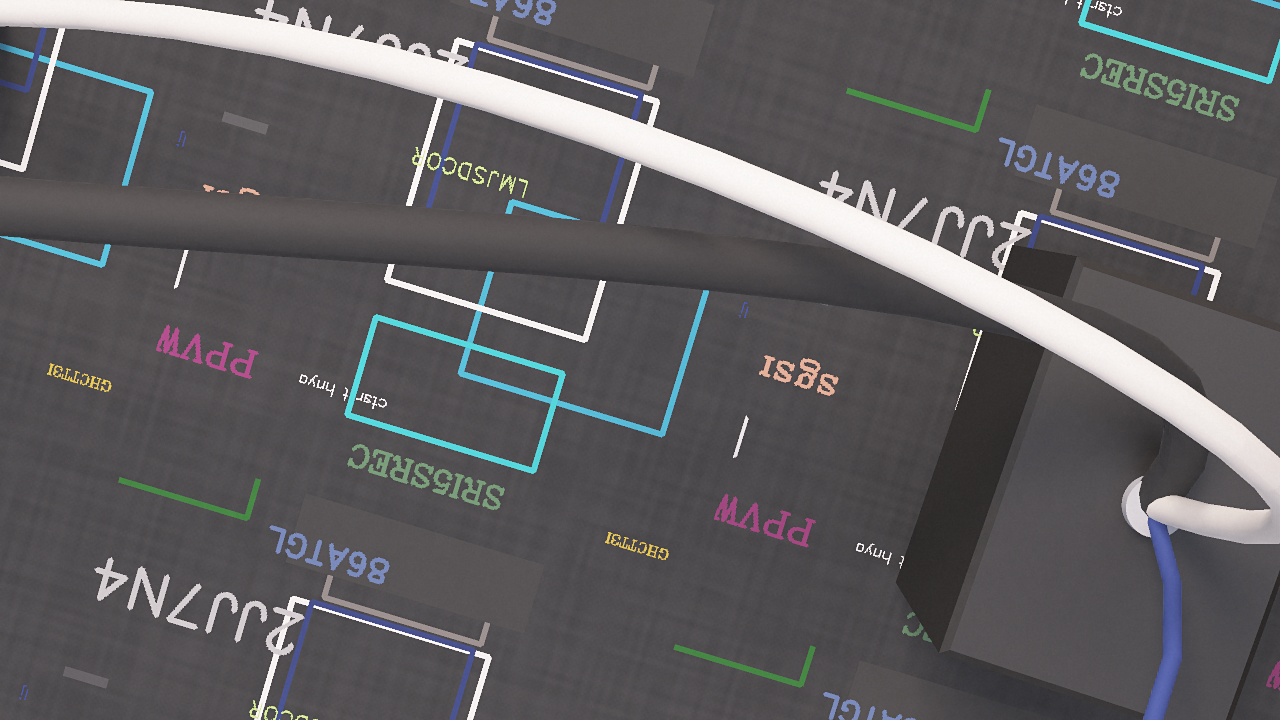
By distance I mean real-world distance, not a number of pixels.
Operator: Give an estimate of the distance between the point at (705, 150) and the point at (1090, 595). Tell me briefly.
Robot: 19.5 centimeters
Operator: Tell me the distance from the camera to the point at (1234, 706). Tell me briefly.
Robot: Around 55.1 centimeters.
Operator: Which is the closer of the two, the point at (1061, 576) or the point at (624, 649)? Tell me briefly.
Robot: The point at (1061, 576) is closest.
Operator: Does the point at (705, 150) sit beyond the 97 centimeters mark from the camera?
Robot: No
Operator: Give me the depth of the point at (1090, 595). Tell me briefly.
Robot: About 54.8 centimeters from the camera.
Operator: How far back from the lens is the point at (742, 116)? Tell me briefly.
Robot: Maybe 63.9 centimeters.
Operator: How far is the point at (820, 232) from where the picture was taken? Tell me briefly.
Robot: Its depth is about 40.6 centimeters.
